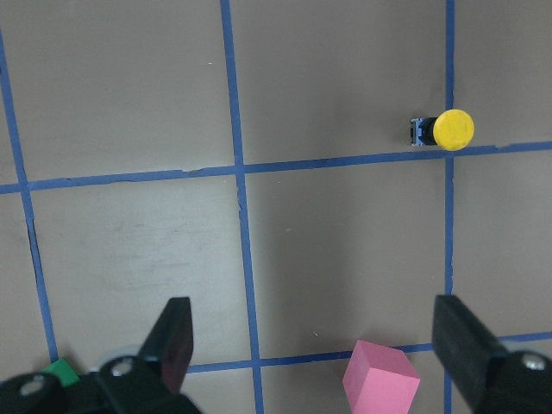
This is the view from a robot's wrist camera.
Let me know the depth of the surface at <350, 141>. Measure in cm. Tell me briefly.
Close to 45.1 centimeters.
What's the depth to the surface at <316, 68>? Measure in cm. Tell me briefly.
About 43.5 centimeters.
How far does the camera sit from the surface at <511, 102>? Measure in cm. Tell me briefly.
About 45.2 centimeters from the camera.
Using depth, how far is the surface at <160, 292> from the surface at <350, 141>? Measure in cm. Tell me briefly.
Roughly 28.0 centimeters.
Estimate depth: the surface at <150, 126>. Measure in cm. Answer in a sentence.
I'd say 43.8 centimeters.
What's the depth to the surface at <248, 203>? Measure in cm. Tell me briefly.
45.9 centimeters or so.
